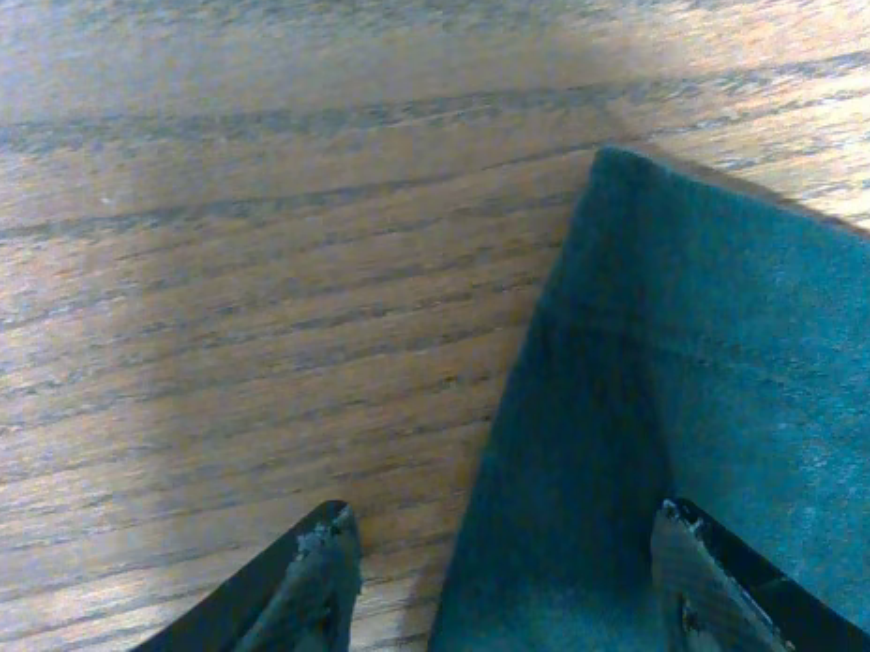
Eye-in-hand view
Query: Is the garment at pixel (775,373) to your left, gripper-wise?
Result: no
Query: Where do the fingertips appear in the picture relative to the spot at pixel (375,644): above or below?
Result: above
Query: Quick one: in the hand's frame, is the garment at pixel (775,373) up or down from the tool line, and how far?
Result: up by 21 mm
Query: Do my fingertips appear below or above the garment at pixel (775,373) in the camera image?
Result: below
